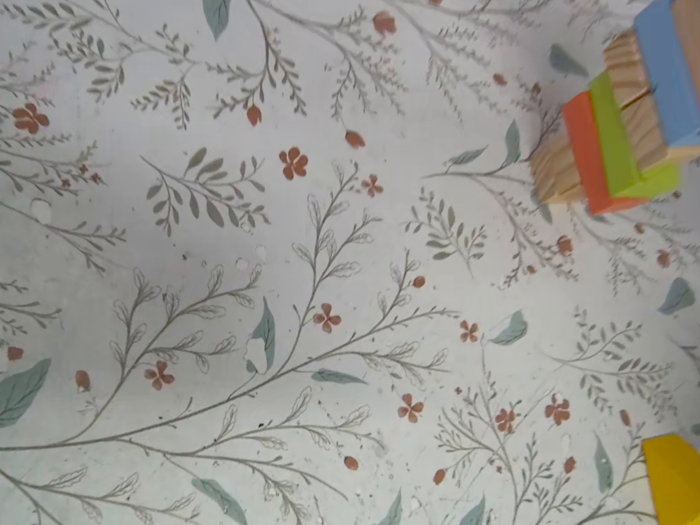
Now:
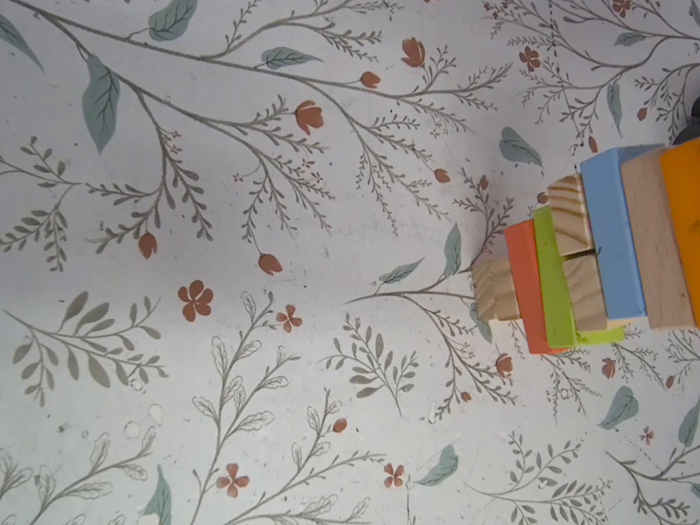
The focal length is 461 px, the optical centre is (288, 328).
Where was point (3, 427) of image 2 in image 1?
[137, 250]
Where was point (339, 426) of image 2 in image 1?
[418, 282]
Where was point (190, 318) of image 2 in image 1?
[289, 177]
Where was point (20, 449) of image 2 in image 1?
[151, 270]
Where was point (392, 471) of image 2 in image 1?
[467, 327]
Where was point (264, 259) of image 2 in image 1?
[349, 135]
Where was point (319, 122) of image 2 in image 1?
[392, 29]
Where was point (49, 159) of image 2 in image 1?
[176, 42]
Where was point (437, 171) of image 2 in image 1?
[495, 75]
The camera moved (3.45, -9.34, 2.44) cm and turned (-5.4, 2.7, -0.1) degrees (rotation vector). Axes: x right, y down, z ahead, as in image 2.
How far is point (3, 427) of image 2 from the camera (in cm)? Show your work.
Same point in image 1: (137, 250)
Lens distortion: small
With the camera's turn undone = (137, 250) rotated by (5.4, -2.7, 0.1) degrees = (109, 202)
Disparity in y = 202 - 427 = -225 px
Pixels from centre = 202 - 328 = -126 px
Depth = (focal length × move down - pixels from centre × move ahead) / disparity = (461 × (-9.34) - (-126) × 2.44) / (-225) = (-4305.74 - (-307.44)) / (-225) = -3998.3 / (-225) = 17.8 cm
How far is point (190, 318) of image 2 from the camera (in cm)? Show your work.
Same point in image 1: (289, 177)
Lens distortion: small, but non-square pixels can throw off triangulation
Depth by eye ≈ 21.2 cm
